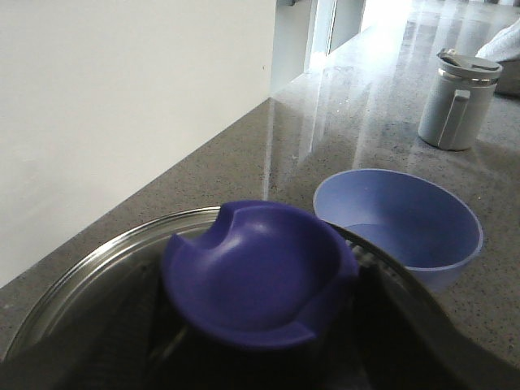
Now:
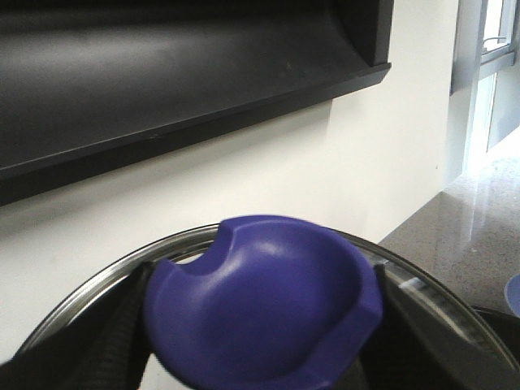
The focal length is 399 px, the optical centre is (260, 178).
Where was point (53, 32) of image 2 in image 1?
out of view
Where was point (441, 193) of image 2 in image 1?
[270, 99]
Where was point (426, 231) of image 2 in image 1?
[248, 139]
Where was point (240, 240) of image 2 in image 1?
moved
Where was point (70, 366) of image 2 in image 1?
on the gripper
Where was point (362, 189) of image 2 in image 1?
[159, 79]
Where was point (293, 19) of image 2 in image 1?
out of view
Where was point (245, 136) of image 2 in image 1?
out of view
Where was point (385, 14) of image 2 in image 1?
out of view
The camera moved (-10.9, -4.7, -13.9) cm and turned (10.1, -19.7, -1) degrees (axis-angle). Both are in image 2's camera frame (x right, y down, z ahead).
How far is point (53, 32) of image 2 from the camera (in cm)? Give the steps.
In image 1: out of view, so can't triangulate
Depth by eye ≈ 25.0 cm
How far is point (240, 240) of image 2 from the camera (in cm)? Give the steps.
In image 1: it moved, so can't triangulate
Depth by eye ≈ 11.7 cm
